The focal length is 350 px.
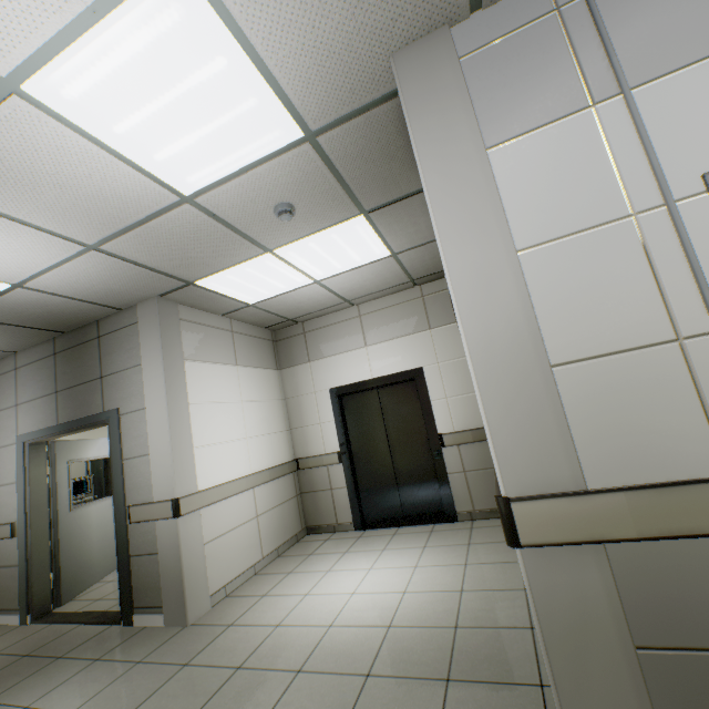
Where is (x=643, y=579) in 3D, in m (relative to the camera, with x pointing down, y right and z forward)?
(0.79, 1.01, 1.24)

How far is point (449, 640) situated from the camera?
7.84 feet

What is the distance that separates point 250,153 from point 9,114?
1139 millimetres

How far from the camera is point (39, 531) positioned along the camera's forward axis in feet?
14.3

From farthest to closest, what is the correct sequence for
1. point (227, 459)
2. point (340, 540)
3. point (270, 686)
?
point (340, 540), point (227, 459), point (270, 686)

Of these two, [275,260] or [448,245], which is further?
[275,260]

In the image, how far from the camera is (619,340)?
1.34 m

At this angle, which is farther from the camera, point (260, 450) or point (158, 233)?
point (260, 450)

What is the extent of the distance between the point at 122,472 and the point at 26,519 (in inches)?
69.0

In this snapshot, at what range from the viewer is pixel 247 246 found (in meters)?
3.27

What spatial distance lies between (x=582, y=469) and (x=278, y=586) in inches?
142

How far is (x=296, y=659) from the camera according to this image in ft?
8.23

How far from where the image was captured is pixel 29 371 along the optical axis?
462 centimetres

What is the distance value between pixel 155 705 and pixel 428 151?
12.2ft

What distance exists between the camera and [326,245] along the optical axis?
3529 millimetres

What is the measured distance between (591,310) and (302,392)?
477 centimetres

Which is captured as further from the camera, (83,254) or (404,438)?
(404,438)

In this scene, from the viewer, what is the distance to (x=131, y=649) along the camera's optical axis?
3088 millimetres

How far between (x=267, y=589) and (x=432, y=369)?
3.31 meters

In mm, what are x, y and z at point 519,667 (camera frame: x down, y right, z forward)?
(1804, 948, 2043)

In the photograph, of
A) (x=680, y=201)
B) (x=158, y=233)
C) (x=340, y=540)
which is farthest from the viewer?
(x=340, y=540)

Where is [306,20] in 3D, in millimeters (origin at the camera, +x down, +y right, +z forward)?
(-1468, -212, 1559)

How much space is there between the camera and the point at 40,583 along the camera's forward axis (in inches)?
167
